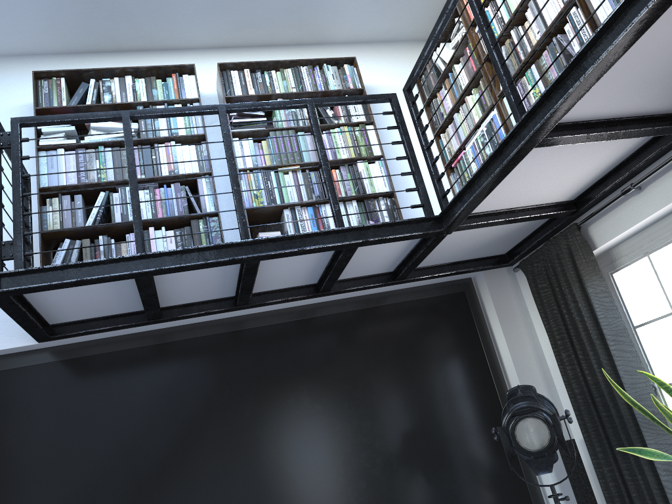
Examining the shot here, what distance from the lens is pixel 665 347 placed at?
10.5ft

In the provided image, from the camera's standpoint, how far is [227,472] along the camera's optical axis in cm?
342

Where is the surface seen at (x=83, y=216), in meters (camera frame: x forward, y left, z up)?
(3.50, 1.52, 0.07)

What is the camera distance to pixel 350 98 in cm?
341

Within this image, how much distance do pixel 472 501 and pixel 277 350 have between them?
1.54 meters

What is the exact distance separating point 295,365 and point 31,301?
1602 millimetres

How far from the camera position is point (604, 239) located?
3333 millimetres

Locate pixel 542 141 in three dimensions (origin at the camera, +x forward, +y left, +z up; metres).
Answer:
(2.42, -0.86, 0.36)

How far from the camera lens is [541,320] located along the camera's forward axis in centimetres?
401

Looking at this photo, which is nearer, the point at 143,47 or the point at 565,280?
the point at 565,280

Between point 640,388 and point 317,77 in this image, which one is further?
point 317,77

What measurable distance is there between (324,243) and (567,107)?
1357 millimetres

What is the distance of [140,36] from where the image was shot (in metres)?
4.22

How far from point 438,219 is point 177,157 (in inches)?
67.9

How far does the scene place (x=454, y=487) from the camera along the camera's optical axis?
3655 millimetres

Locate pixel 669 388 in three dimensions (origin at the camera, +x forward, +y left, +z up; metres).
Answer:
(2.97, -1.70, -0.82)

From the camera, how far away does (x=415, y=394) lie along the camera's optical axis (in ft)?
12.6

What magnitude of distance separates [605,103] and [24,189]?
120 inches

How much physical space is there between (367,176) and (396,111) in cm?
65

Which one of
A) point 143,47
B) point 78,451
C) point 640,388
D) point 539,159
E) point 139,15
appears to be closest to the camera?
point 539,159

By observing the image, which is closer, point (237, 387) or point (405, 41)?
point (237, 387)

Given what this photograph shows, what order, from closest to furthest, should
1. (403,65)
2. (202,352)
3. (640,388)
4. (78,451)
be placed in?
(640,388)
(78,451)
(202,352)
(403,65)

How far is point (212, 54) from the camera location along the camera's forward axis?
448 cm
